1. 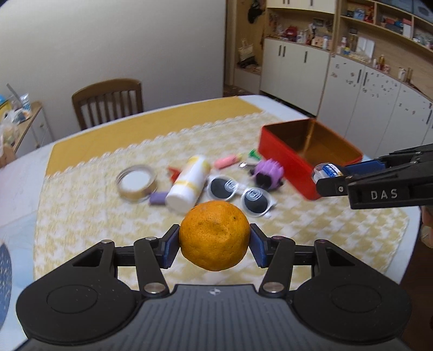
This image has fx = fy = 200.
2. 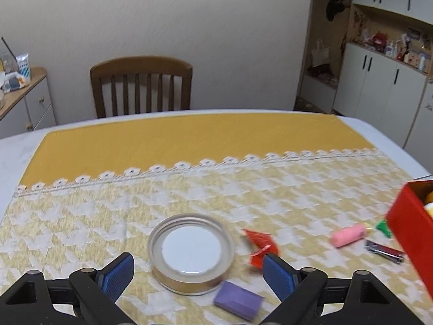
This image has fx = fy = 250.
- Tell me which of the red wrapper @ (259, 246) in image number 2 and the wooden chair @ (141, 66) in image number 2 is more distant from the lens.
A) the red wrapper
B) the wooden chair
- B
